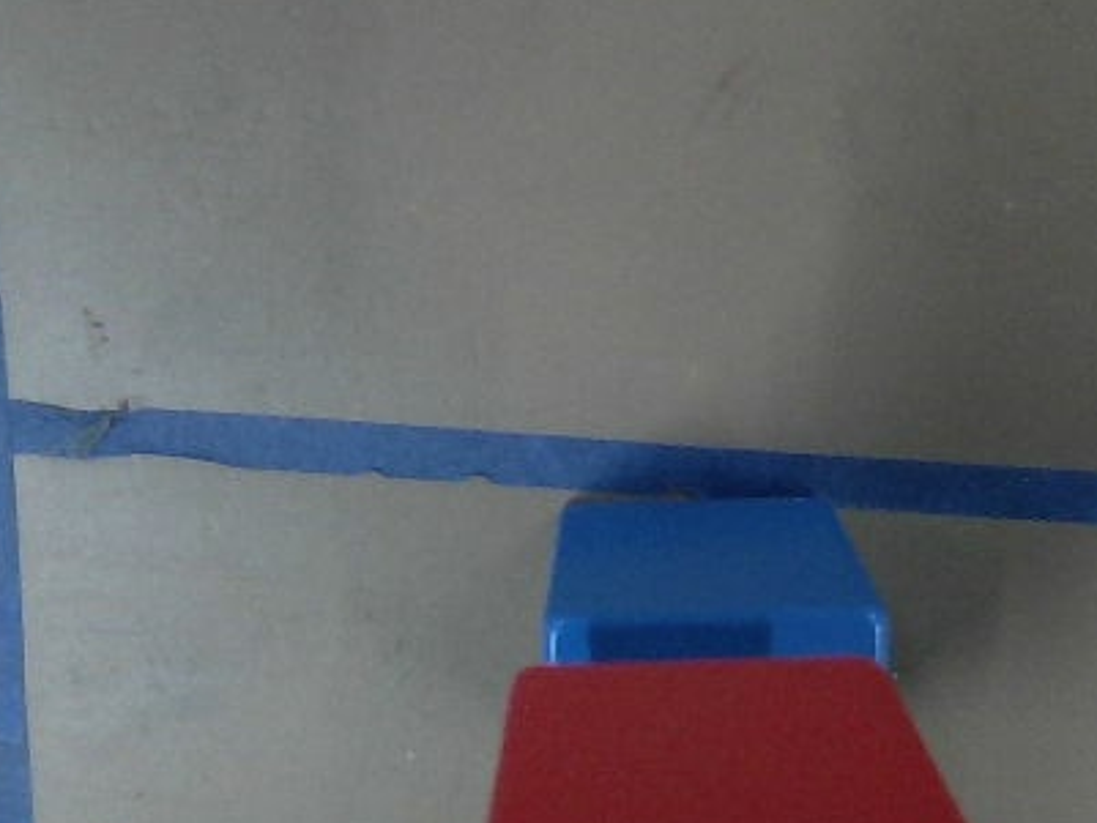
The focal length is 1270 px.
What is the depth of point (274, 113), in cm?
20.7
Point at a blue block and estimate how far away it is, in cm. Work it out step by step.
Pixel: (657, 581)
Endpoints: (553, 581), (868, 581)
Apparent size = 868 - 553 = 315 px
Real size ≈ 4.7 cm
Distance from the camera = focal length · real size / apparent size = 1270 · 4.7 / 315 = 18.9 cm
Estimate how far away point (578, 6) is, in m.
0.202
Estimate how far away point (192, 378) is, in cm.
22.0
